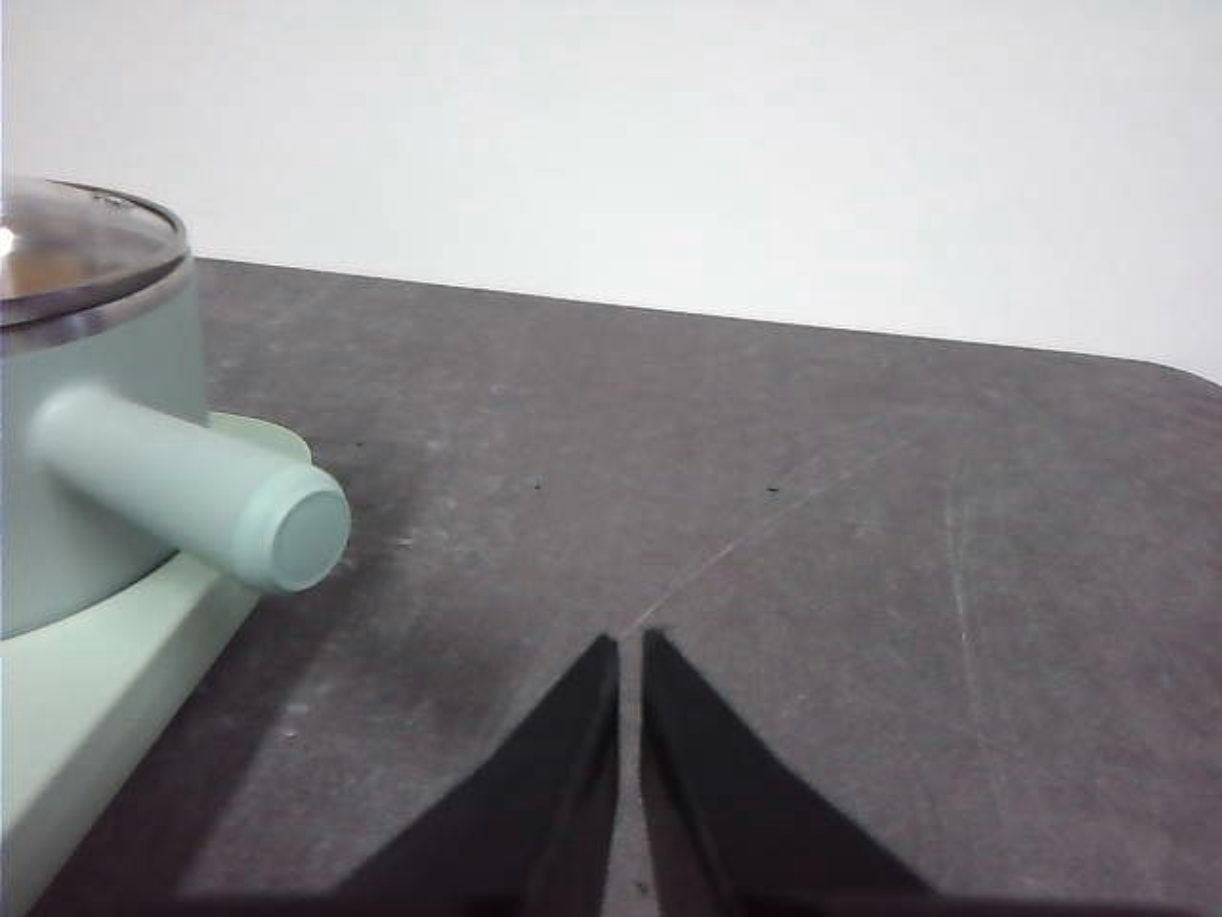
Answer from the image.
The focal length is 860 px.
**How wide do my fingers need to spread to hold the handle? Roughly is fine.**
Something like 3 centimetres.

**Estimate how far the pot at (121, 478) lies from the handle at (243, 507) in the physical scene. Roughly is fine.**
approx 4 centimetres

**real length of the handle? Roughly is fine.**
It comes to about 9 centimetres.

